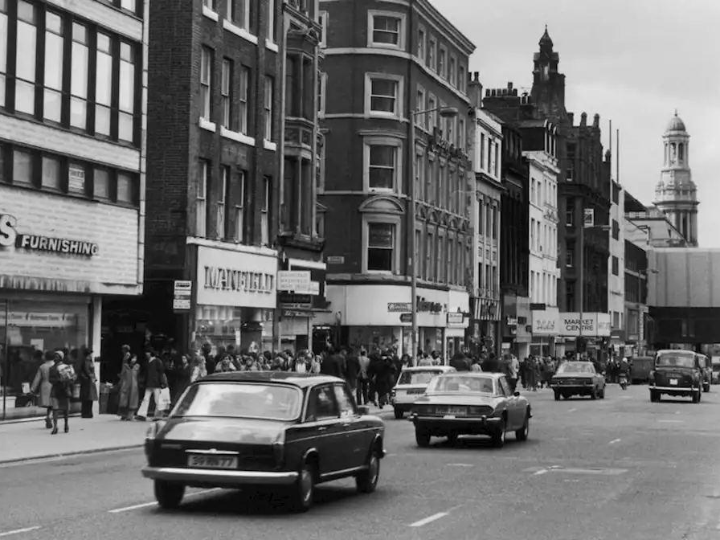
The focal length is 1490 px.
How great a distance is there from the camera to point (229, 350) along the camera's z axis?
39.1m

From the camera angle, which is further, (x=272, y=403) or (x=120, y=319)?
(x=120, y=319)

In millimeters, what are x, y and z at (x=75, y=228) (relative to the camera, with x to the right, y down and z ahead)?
(-6643, -969, 35168)

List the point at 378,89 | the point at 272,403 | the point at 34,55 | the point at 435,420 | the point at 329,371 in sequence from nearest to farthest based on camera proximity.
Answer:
1. the point at 272,403
2. the point at 435,420
3. the point at 34,55
4. the point at 329,371
5. the point at 378,89

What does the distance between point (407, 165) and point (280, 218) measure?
55.9 ft

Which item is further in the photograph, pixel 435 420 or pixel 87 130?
pixel 87 130

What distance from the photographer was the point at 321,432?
1655 centimetres

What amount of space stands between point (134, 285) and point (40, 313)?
4294mm

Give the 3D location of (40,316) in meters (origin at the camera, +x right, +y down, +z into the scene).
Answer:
(-7.22, 1.04, 34.00)

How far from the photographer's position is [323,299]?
176ft

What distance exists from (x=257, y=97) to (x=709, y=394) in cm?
3186

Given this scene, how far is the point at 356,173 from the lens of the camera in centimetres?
6331

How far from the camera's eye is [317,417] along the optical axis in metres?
16.6

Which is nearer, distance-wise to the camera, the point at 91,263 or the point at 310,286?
the point at 91,263

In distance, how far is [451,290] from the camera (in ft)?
237

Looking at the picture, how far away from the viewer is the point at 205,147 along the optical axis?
42490mm

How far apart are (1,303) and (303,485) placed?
18.0m

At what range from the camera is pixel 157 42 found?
41538mm

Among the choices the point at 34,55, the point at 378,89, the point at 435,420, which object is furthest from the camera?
the point at 378,89

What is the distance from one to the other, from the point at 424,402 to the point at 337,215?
36.2 m

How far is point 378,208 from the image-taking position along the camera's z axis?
2487 inches

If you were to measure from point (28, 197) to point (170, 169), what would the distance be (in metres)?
8.66

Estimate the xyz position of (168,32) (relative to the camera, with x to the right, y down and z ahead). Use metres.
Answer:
(-5.29, -6.56, 41.40)
